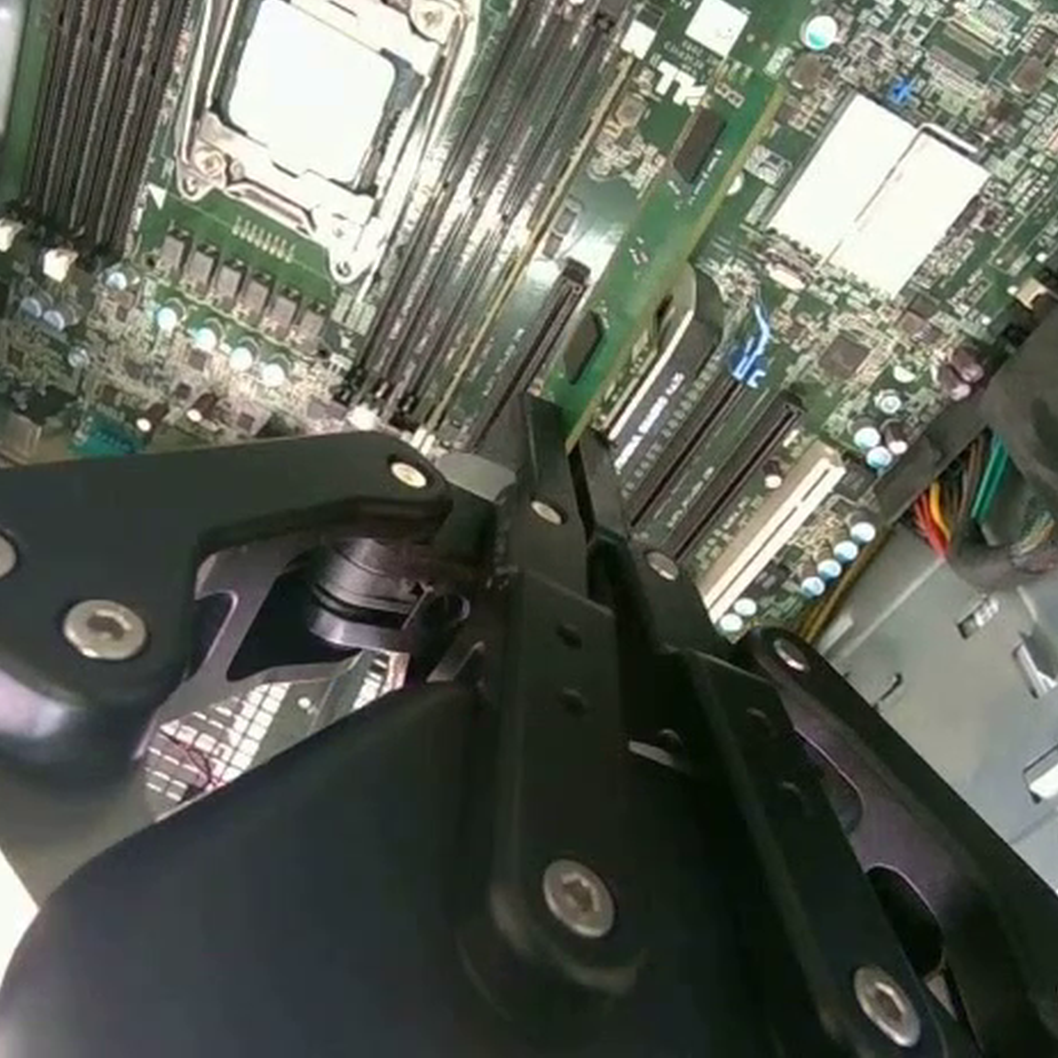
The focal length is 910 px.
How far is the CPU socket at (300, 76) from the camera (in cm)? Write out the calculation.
True span ≈ 7.3 cm
Opposite edges: (209, 37), (436, 134)
Apparent span = √((436 - 209)² + (134 - 37)²) = 247 px
Depth = focal length × true span / apparent span = 910 × 7.3 / 247 = 26.9 cm
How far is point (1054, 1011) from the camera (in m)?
0.08
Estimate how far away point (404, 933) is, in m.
0.07
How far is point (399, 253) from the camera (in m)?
0.29
